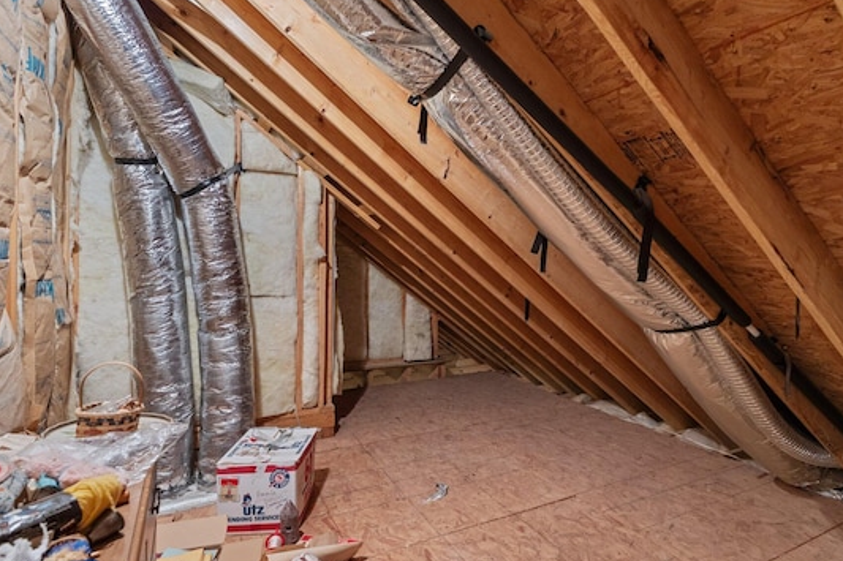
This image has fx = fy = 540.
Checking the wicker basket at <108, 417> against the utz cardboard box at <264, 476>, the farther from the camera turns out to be the utz cardboard box.
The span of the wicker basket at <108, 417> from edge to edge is 0.25 m.
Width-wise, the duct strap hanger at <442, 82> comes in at 0.03 m.
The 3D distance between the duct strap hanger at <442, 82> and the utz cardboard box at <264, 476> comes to 1.58 m.
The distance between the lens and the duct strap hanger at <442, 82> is 1.57 m.
